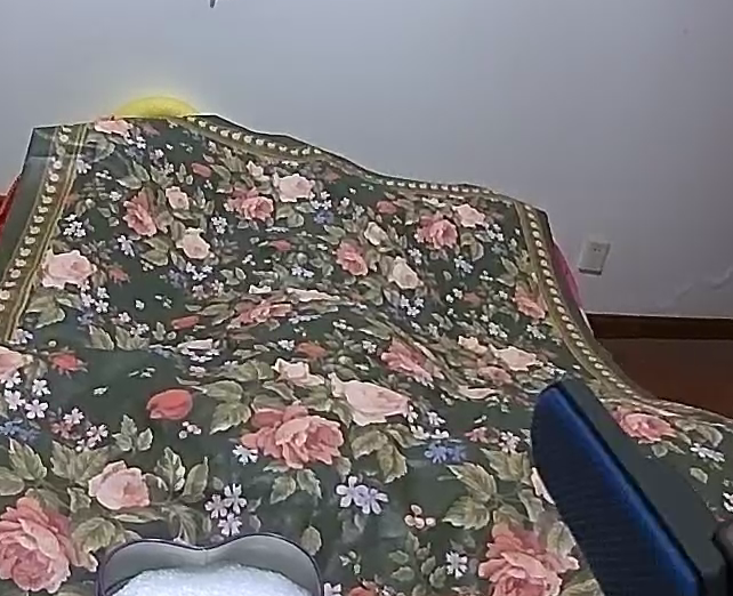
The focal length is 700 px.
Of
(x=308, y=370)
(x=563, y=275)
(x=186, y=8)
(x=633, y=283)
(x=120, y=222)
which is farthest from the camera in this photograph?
(x=633, y=283)

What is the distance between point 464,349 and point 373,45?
1.050m

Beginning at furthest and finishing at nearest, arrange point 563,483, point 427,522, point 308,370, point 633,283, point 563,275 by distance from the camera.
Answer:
1. point 633,283
2. point 563,275
3. point 308,370
4. point 427,522
5. point 563,483

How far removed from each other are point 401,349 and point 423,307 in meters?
0.225

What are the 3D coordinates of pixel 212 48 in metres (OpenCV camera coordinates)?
(-0.352, -0.582, 1.538)

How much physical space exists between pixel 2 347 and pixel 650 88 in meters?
1.856

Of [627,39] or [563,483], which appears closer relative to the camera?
[563,483]

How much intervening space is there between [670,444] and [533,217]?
0.659 metres

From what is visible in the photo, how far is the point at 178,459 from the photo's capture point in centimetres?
38.8

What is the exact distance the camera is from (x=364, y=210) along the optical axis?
36.90 inches

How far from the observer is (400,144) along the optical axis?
174.5 centimetres

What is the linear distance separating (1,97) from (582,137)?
152.7 cm

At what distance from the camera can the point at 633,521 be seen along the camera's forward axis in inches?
3.55

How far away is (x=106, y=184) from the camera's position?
0.758 metres

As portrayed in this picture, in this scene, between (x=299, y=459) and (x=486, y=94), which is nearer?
(x=299, y=459)

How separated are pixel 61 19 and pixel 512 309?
1218mm

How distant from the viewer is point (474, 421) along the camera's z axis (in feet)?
1.578

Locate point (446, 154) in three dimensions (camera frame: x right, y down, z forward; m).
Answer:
(0.213, -0.364, 1.783)

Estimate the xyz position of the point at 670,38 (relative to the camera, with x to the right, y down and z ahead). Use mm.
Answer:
(896, -690, 1772)

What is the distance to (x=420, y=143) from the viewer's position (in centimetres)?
175.6

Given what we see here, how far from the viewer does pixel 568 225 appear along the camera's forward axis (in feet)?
6.433

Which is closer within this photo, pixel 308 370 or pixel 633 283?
pixel 308 370

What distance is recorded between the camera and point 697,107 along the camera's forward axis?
1.886 m
